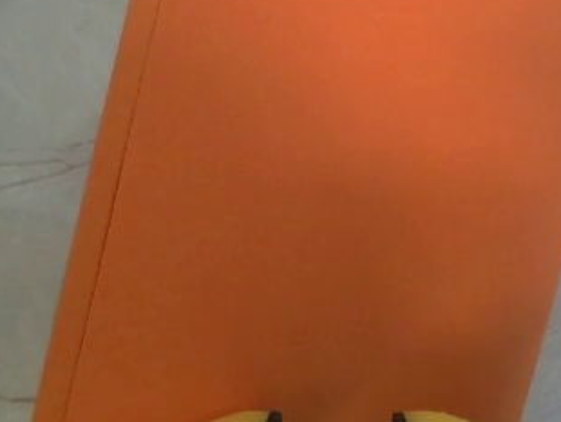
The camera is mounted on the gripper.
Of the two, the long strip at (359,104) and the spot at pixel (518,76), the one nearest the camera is the long strip at (359,104).
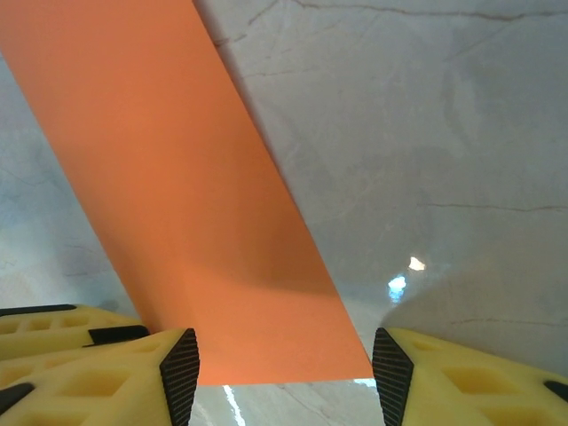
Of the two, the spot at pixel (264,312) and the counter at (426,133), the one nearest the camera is the counter at (426,133).
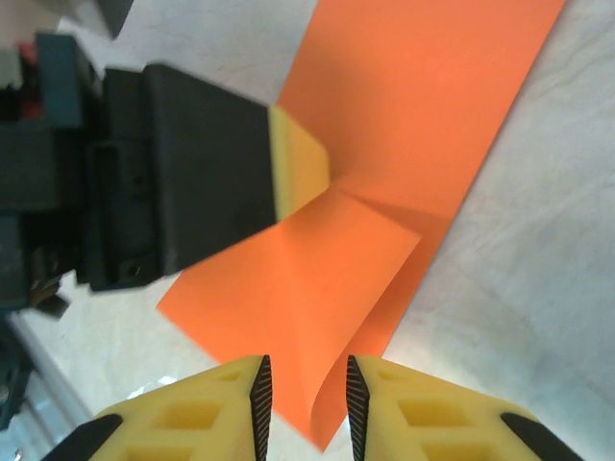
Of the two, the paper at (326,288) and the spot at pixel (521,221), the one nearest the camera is the spot at pixel (521,221).
